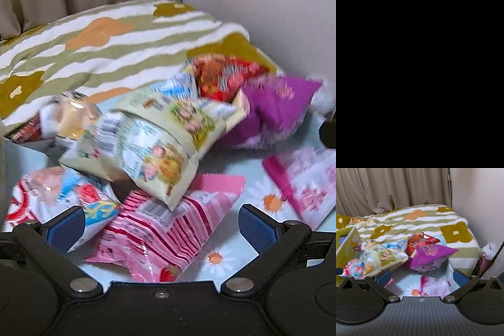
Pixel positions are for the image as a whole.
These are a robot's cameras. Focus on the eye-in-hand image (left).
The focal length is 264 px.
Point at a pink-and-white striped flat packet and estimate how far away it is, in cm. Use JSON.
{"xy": [167, 232], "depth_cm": 18.5}
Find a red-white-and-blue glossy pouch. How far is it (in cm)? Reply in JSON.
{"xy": [50, 196], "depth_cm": 21.1}
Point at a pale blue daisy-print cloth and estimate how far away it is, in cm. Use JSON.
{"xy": [241, 253], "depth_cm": 23.0}
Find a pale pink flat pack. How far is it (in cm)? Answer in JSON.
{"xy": [323, 186], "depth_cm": 23.8}
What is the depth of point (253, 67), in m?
0.323
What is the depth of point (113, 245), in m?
0.199
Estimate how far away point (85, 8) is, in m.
1.272
